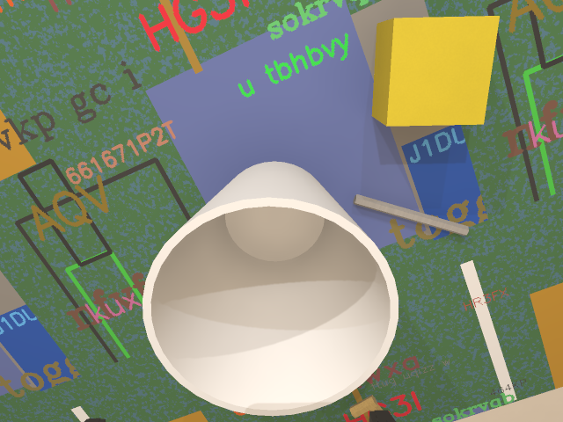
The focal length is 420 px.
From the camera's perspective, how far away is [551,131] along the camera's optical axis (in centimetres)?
22.9

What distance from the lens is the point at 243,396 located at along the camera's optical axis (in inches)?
6.58

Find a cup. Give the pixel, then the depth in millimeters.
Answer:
(271,297), 223 millimeters

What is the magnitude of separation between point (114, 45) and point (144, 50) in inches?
0.60

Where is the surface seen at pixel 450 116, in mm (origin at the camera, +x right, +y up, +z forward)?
(78, 43, 192)

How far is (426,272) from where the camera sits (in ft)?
0.850

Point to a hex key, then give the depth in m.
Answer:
(364, 406), 0.288 m

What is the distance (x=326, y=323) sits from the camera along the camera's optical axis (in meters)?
0.193

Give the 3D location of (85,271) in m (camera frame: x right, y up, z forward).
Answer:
(-0.121, -0.037, 0.259)

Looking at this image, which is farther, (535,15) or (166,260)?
(535,15)

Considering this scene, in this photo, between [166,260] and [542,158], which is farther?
[542,158]

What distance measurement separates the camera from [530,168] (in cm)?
23.6

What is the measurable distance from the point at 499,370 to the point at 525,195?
0.126m

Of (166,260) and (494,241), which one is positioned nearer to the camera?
(166,260)

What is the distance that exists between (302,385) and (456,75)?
14.9cm

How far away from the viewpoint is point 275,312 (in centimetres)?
21.3

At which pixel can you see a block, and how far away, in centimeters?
(433, 70), 18.5 centimeters

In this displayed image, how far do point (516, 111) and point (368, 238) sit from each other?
0.145 meters

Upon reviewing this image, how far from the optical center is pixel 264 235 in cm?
24.6

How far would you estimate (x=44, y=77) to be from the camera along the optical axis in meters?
0.219
